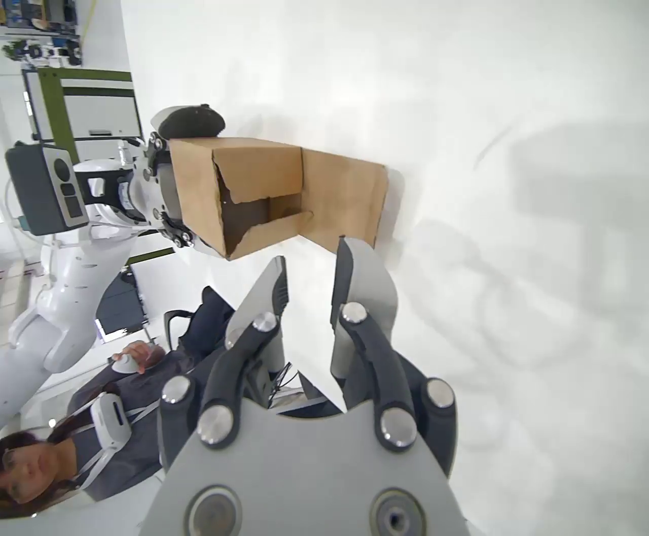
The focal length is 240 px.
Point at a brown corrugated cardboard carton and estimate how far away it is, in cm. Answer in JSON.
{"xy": [246, 194], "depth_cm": 17.9}
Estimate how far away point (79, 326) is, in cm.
38.4
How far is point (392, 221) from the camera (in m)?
0.162
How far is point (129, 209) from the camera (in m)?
0.261
